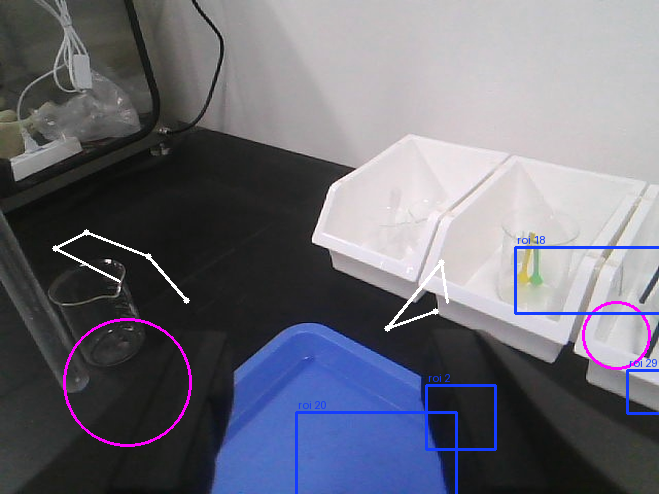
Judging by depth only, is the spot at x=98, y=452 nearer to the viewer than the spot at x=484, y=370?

yes

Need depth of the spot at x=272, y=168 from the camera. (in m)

0.973

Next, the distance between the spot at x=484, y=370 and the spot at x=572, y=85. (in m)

0.643

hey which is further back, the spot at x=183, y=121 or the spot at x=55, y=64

spot at x=183, y=121

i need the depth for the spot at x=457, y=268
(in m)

0.596

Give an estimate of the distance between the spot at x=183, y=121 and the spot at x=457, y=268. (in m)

0.879

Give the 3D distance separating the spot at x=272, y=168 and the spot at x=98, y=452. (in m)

0.912

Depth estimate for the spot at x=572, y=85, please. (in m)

0.643

